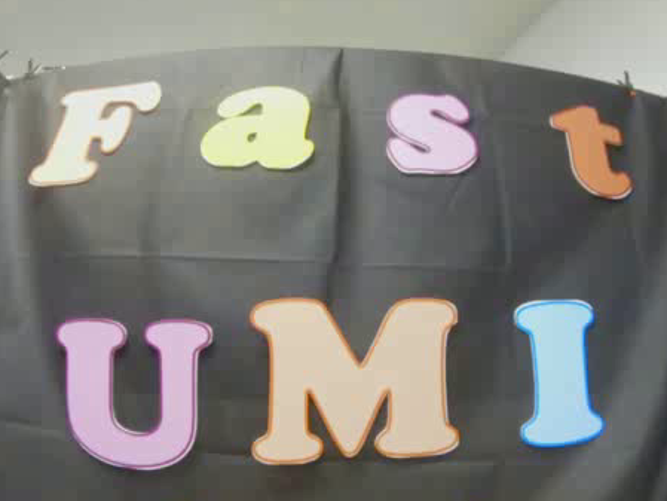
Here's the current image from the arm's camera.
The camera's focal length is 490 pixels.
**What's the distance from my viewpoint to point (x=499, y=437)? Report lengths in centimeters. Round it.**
74 cm

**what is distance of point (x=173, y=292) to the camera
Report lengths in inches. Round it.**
33 in

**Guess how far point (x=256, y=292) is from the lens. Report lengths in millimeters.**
836 mm

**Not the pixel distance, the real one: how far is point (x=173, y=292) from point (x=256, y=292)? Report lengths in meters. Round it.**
0.15 m

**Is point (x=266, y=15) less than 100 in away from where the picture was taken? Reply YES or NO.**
YES

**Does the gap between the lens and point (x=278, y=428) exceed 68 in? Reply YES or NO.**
NO

